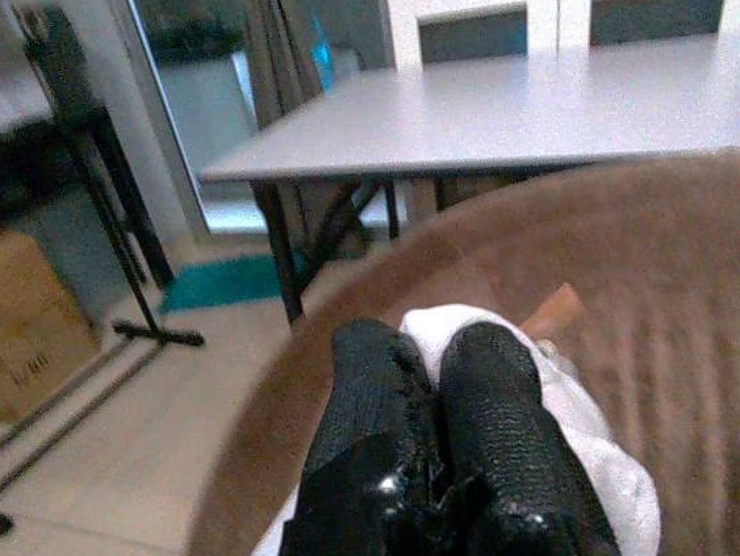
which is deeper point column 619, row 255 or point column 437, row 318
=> point column 619, row 255
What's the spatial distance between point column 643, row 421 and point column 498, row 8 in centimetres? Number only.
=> 91.5
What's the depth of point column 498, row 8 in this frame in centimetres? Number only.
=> 107.2
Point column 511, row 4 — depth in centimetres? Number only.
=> 106.1
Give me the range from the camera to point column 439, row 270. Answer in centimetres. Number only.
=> 46.3
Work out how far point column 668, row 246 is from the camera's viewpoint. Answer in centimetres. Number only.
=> 43.7
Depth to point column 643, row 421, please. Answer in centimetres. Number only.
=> 43.8
